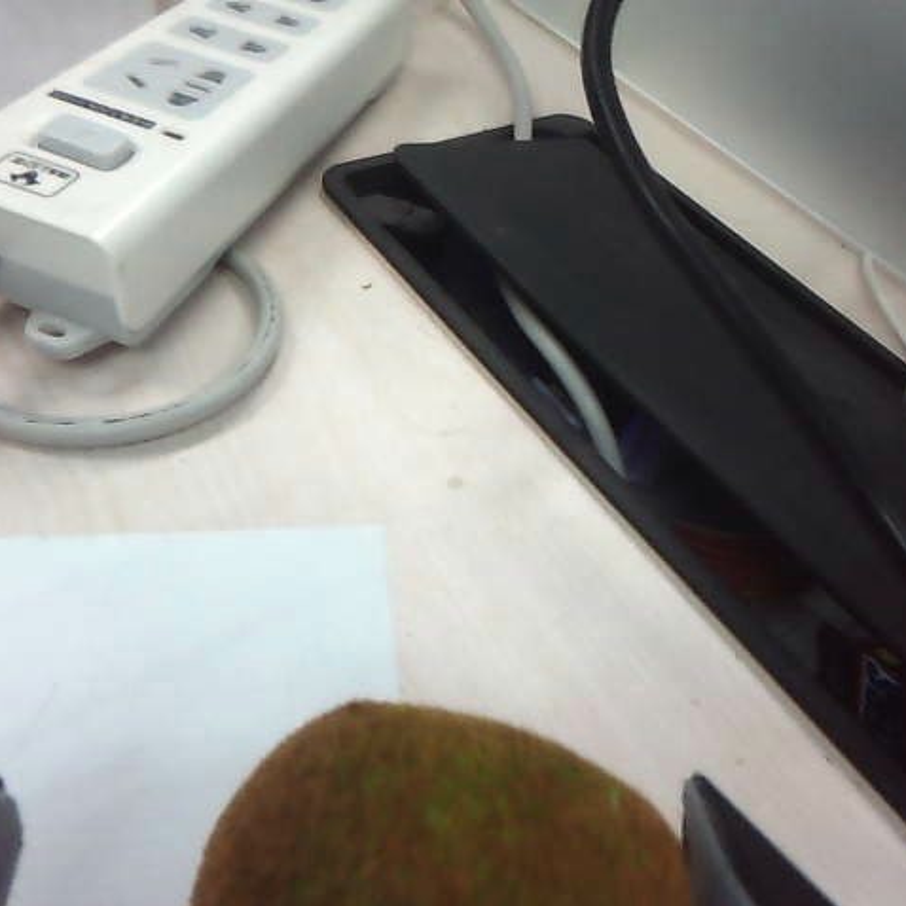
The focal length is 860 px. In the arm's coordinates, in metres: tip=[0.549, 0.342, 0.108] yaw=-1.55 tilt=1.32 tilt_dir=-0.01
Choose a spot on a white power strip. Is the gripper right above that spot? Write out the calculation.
White power strip: pixel (110, 184)
Going straight down, the gripper lands at: (341, 832)
Offset right in the image ≈ -0.066 m
Offset up in the image ≈ 0.142 m
Image right, in the arm's axes = (cos(yaw), sin(yaw)) = (cos(-1.55), sin(-1.55)) = (0.021, -1.000)
Image up, in the arm's axes = (-sin(yaw), cos(yaw)) = (1.000, 0.021)
Move = offset right × image right + offset up × image up = -0.066 × (0.021, -1.000) + 0.142 × (1.000, 0.021) = (0.141, 0.069) m
New position = tip + move = (0.549, 0.342) + (0.141, 0.069) = (0.690, 0.411) m
Distance to move = √(0.141² + 0.069²) = 0.157 m
Lined up (within 0.02 m)? 0.157 ≥ 0.02, so no
